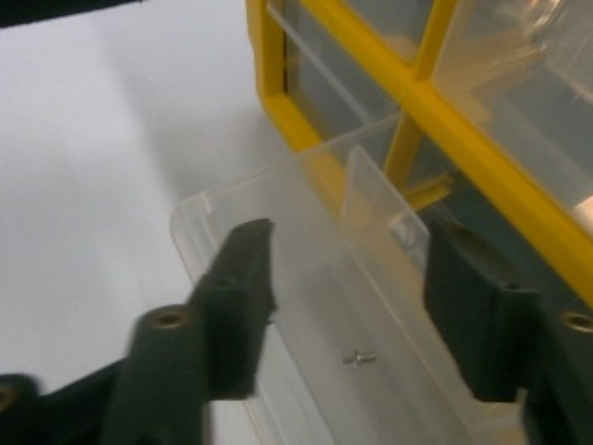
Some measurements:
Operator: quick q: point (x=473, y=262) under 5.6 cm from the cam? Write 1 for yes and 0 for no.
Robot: 0
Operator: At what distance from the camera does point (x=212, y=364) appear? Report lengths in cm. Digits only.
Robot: 7
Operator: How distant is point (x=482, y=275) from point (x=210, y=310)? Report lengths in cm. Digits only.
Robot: 5
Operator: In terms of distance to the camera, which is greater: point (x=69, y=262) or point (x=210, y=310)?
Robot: point (x=69, y=262)
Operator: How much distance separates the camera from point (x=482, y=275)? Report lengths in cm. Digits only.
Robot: 8
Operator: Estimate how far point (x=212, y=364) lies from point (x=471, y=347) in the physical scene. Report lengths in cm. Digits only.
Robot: 5
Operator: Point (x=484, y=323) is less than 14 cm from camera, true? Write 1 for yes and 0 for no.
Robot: 1
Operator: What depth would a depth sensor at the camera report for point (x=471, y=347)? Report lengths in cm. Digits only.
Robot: 8
